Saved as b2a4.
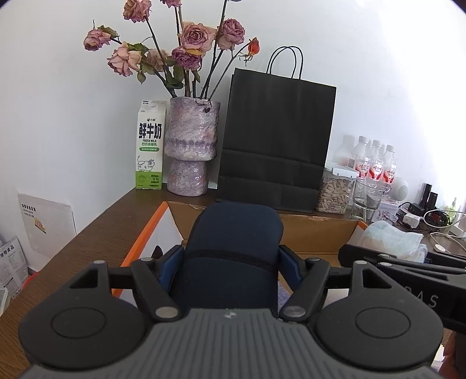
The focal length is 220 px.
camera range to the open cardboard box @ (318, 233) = 33.7 centimeters
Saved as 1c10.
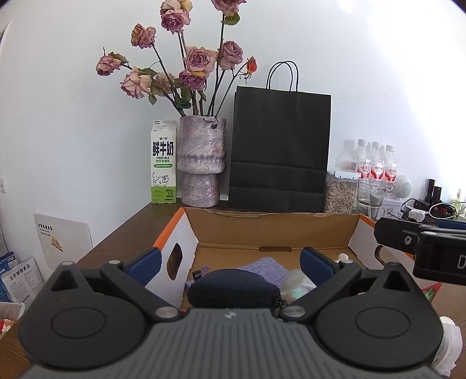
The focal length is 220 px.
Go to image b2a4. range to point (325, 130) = 46.4 centimeters
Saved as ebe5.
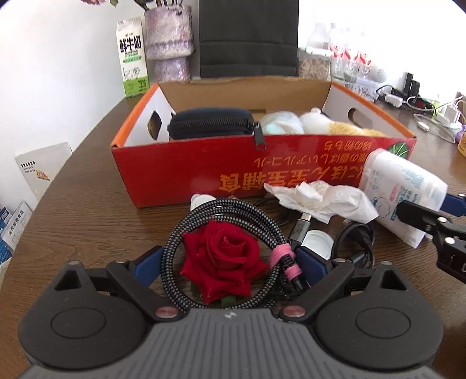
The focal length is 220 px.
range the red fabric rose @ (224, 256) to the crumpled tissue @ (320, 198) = 9.7 centimeters
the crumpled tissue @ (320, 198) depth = 17.2 centimeters
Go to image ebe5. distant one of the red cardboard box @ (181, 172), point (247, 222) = the red cardboard box @ (181, 172)
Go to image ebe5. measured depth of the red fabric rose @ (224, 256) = 12.6 centimeters
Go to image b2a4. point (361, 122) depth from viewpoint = 56.1 centimeters
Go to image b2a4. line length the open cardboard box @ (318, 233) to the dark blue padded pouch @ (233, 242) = 25.3 centimeters
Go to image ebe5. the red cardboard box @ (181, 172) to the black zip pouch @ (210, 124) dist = 4.7 centimeters
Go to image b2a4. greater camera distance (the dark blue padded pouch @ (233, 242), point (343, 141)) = point (343, 141)
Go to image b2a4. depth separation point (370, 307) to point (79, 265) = 18.6 centimeters
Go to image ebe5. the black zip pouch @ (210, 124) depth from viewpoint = 15.8 centimeters
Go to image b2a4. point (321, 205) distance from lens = 54.2 centimeters
